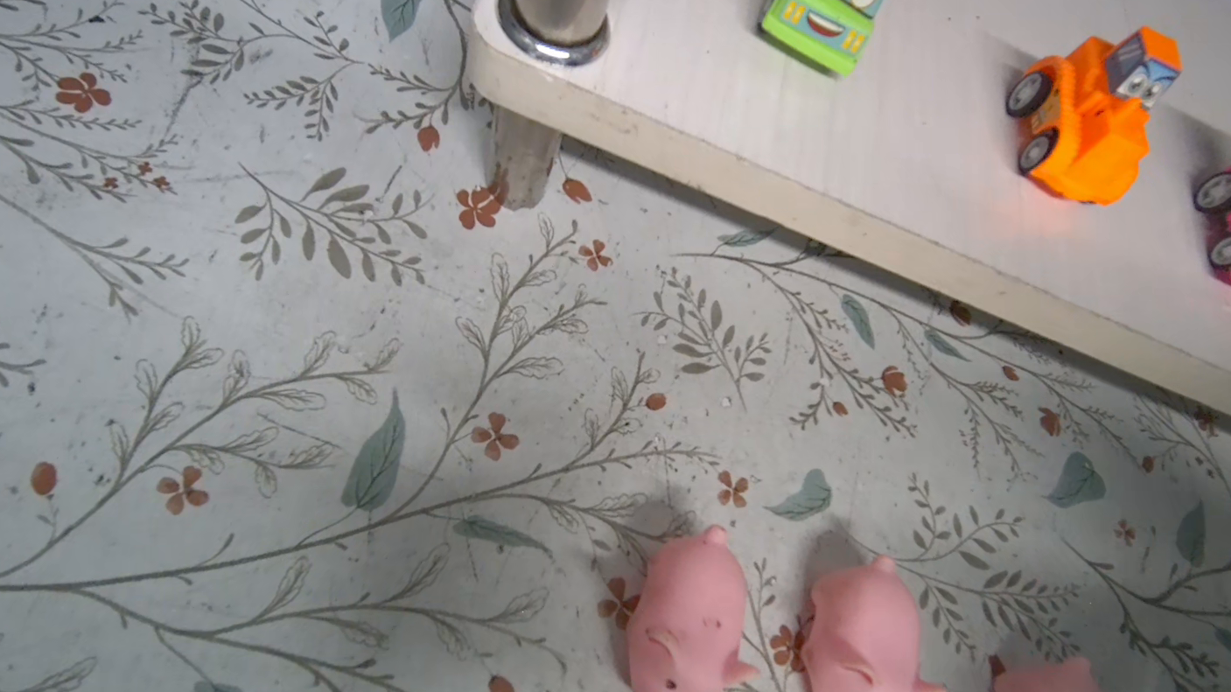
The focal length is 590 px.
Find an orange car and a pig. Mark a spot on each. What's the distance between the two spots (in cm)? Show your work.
Orange car: pixel (1080, 99), depth ~ 17.8 cm
Pig: pixel (689, 612), depth ~ 16.1 cm
Offset in the image plane ~ 18.5 cm
Depth offset = 17.8 - 16.1 = 1.7 cm
Distance = sqrt(offset in the image plane**2 + depth offset**2) = sqrt(18.5**2 + 1.7**2) = 18.6 cm
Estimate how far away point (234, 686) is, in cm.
15.1
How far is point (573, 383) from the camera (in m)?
0.20
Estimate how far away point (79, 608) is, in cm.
14.8
